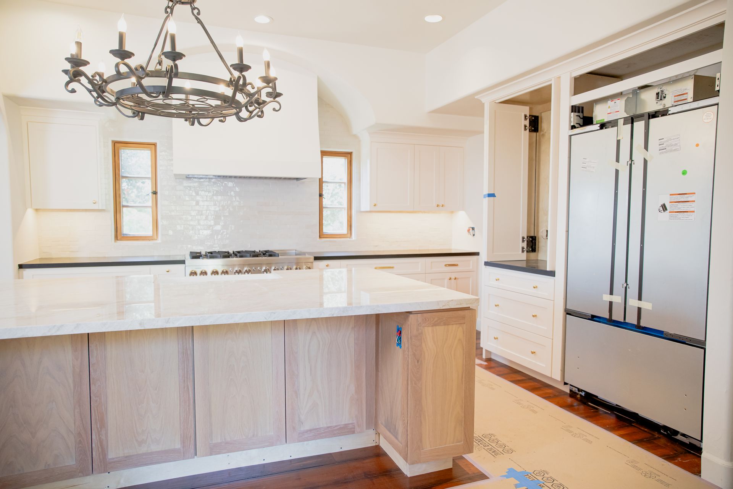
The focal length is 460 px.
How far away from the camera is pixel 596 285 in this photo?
305cm

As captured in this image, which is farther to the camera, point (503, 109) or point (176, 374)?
point (503, 109)

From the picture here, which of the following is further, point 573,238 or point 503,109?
point 503,109

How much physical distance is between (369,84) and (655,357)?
11.1 feet

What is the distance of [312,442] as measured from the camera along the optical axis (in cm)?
245

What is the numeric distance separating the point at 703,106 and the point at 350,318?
216 cm

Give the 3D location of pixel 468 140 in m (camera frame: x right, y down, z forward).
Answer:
(1.20, -1.23, 5.46)

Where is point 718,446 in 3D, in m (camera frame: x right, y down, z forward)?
(1.68, 0.97, 2.22)

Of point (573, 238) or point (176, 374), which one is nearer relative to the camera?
point (176, 374)

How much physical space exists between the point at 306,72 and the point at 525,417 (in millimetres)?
3607

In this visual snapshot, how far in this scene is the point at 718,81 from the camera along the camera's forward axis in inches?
93.7

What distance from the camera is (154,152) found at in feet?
15.3

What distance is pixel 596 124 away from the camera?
3064mm

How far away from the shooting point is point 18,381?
194 centimetres

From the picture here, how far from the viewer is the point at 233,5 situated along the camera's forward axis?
3.67m

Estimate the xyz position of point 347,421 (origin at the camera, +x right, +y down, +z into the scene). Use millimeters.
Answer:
(-99, 941, 2467)

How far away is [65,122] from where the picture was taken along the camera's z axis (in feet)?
13.6

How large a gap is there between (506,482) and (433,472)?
0.35 metres

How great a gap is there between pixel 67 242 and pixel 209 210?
135 cm

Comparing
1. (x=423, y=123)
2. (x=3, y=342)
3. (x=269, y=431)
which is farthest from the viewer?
(x=423, y=123)

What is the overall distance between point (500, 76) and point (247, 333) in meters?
2.83

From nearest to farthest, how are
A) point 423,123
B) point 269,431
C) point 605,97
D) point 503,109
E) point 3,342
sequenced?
point 3,342 < point 269,431 < point 605,97 < point 503,109 < point 423,123

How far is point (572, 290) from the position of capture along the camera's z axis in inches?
128
